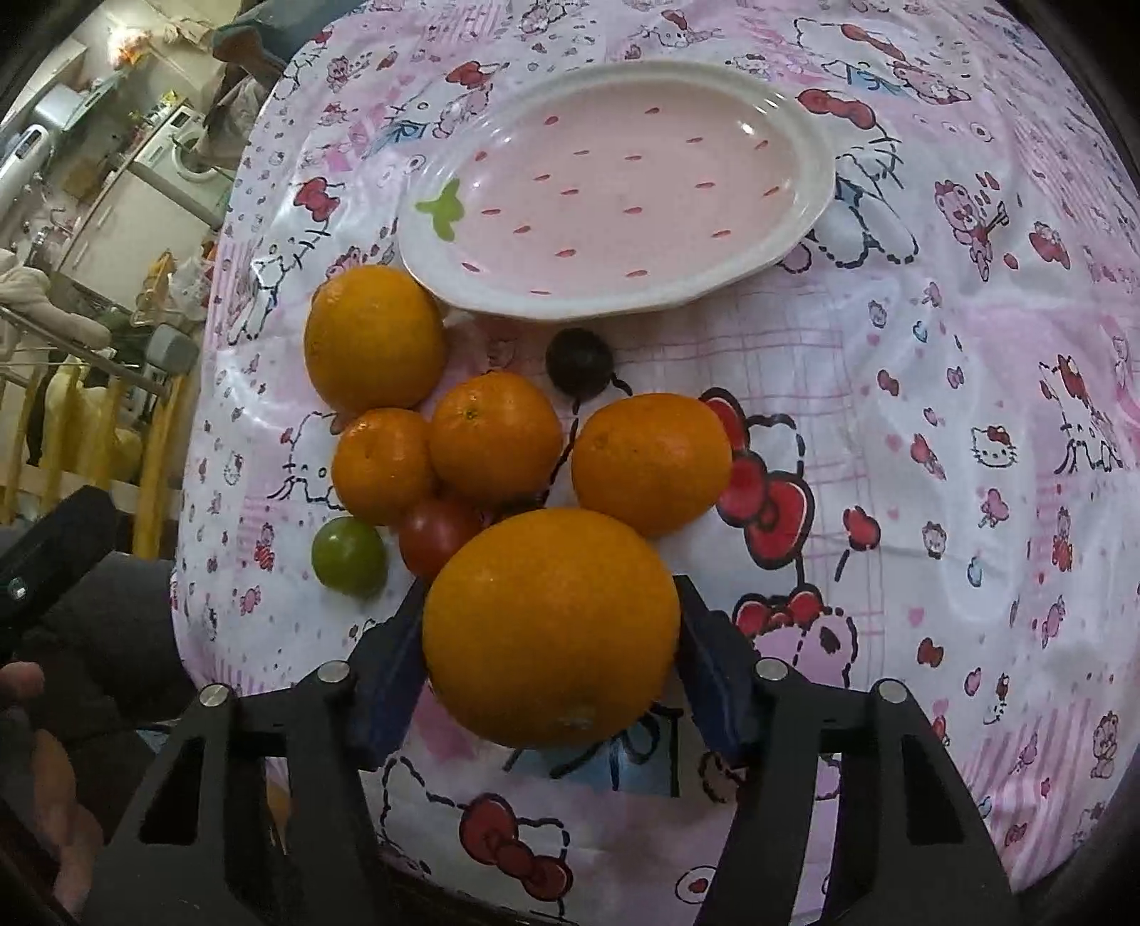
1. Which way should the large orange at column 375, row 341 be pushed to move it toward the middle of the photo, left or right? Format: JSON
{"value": "right"}
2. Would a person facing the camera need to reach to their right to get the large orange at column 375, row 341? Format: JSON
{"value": "yes"}
